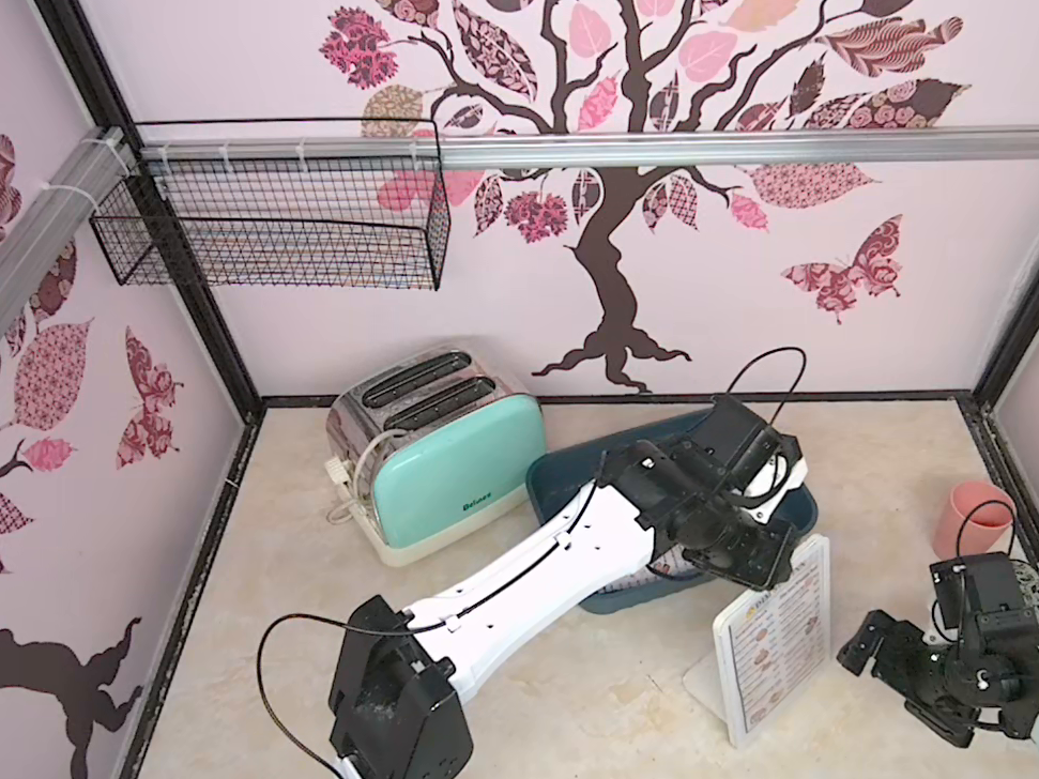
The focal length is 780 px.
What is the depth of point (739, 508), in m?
0.698
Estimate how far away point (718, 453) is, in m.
0.623
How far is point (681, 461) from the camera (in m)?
0.632
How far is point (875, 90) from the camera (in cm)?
92.2
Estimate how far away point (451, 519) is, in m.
1.028
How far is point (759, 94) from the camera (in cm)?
92.3
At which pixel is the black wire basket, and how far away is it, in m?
(375, 222), 0.815 m
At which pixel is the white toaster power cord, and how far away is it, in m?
(349, 509), 1.064 m
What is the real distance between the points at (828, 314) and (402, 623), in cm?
89.8
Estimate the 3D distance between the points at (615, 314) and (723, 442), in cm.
59.9
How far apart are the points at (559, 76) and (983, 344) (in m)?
0.784
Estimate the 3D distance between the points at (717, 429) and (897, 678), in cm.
31.0
